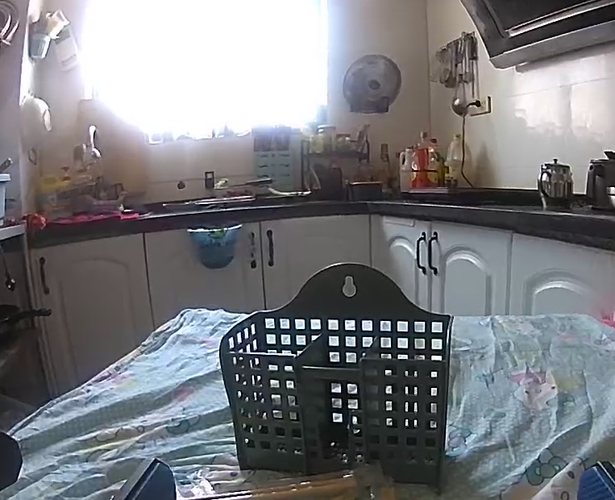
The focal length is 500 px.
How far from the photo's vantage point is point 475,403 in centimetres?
48.1

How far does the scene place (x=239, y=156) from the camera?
7.434 ft

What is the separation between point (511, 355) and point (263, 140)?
186.5 cm

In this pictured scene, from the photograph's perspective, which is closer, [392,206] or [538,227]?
[538,227]

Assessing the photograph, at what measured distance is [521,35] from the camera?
1.585 metres

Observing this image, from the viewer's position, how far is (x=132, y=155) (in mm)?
2108

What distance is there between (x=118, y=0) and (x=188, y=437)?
2.343m

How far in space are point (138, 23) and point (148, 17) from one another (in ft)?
0.195

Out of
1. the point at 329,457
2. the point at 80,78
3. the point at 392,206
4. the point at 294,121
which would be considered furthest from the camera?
the point at 294,121

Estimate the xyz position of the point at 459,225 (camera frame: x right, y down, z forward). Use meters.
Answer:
(0.402, -0.072, 1.287)

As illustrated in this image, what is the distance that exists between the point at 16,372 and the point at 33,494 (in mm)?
1391

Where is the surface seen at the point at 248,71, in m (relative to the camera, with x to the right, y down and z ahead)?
(-0.302, -0.871, 2.296)

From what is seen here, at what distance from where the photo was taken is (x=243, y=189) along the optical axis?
2148 millimetres

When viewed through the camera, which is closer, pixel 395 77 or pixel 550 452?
pixel 550 452

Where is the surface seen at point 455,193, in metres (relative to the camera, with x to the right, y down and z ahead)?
(0.432, -0.177, 1.426)

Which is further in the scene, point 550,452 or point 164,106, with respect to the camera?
point 164,106

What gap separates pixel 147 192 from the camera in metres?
2.186

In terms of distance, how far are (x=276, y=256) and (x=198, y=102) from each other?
3.146 feet

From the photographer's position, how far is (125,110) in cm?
209.7

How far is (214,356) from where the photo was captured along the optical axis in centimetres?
69.3

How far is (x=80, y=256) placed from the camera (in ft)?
5.248

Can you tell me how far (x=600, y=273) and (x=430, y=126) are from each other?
1.765 m

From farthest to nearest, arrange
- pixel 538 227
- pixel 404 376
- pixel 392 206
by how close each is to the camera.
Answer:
pixel 392 206, pixel 538 227, pixel 404 376
